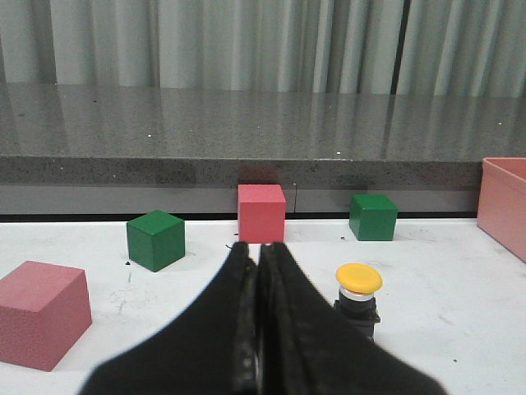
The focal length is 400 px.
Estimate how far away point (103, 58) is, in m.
1.11
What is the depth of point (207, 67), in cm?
115.4
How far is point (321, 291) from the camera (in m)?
0.44
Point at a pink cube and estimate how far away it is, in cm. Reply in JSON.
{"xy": [40, 313], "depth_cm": 31.1}
